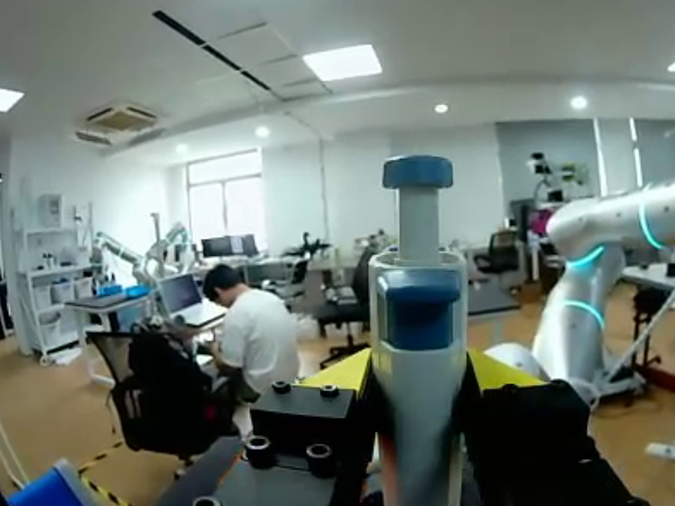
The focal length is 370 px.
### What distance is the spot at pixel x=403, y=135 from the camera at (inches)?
200.3 inches

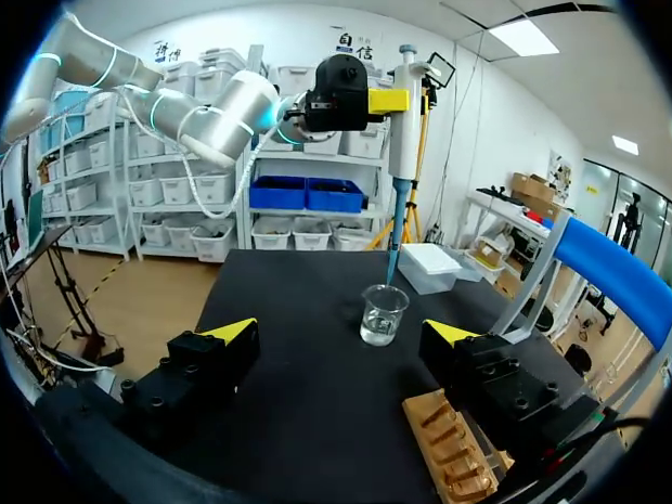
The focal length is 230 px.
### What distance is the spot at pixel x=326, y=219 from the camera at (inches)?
84.6 inches

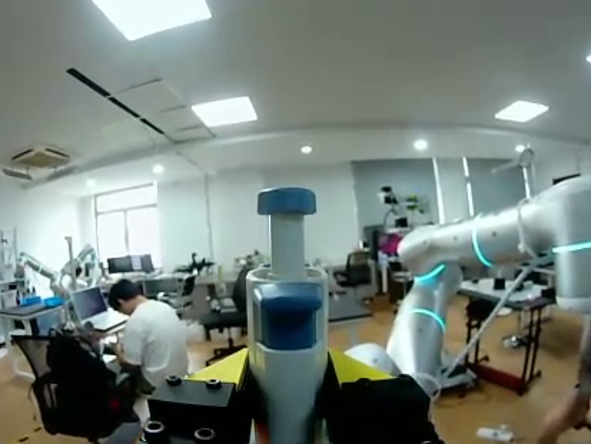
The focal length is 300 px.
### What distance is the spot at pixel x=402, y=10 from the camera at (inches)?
62.3 inches

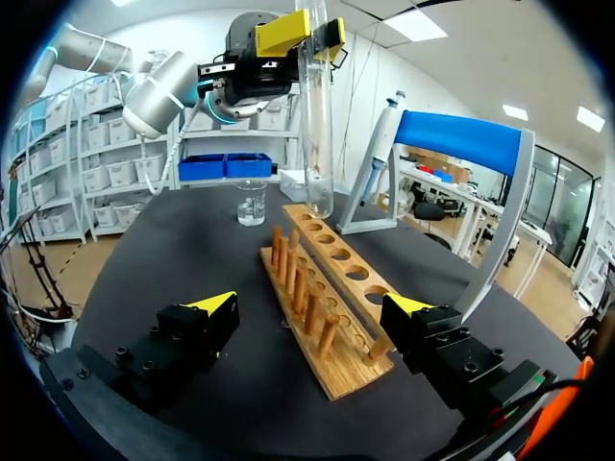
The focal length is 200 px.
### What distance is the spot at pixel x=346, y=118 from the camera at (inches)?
93.8 inches

